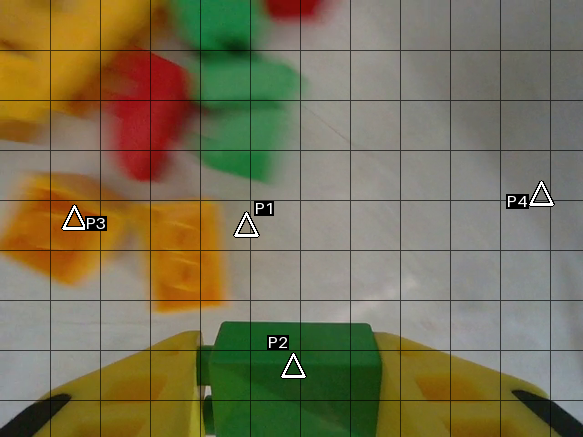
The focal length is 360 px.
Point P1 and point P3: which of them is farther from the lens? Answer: Point P1
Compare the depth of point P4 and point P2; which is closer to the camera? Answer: Point P2
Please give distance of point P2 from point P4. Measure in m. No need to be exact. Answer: 0.19 m
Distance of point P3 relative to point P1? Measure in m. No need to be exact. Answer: 0.08 m
